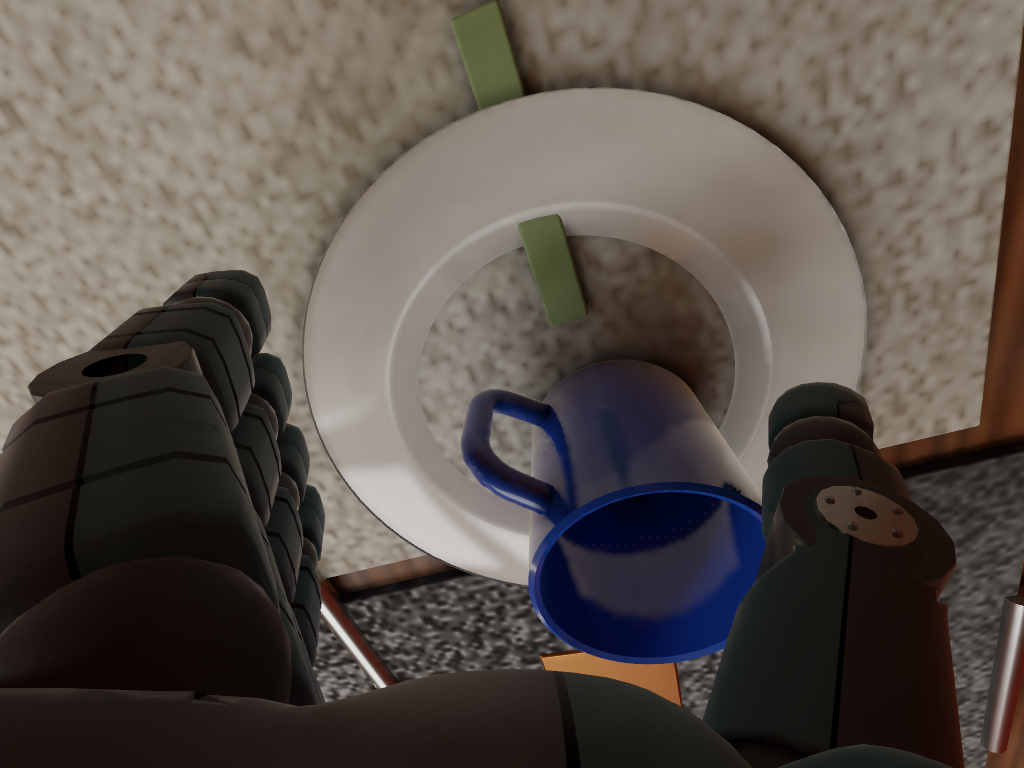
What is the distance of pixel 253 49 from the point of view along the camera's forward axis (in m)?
0.180

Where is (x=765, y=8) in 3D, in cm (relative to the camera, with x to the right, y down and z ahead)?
(8.7, -13.0, 17.0)

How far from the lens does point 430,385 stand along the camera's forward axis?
0.800 feet

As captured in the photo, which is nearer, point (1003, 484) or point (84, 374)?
point (84, 374)

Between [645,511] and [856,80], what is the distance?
0.199 m

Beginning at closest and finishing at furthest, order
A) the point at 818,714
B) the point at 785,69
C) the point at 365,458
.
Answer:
1. the point at 818,714
2. the point at 785,69
3. the point at 365,458

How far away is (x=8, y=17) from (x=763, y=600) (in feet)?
0.980

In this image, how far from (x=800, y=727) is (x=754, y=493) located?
99mm

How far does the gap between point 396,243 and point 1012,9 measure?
23.2cm

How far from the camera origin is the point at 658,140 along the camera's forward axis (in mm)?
184

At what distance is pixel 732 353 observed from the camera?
9.11 inches

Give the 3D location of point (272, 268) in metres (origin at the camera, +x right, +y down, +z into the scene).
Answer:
(-0.106, -0.051, 0.218)

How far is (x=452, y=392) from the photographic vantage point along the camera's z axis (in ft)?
0.805

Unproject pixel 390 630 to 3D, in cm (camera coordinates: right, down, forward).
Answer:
(-8.1, 16.5, 33.1)

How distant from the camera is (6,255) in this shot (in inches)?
8.62

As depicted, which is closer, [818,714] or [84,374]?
[818,714]

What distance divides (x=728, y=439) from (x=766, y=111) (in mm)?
147

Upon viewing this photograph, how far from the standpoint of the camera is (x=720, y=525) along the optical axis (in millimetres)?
213

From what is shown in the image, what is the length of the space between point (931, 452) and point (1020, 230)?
114mm

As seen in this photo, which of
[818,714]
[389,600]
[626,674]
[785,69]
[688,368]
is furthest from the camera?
[626,674]

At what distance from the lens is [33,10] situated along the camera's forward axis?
176mm

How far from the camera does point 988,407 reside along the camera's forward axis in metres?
0.248

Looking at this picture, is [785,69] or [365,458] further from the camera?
[365,458]
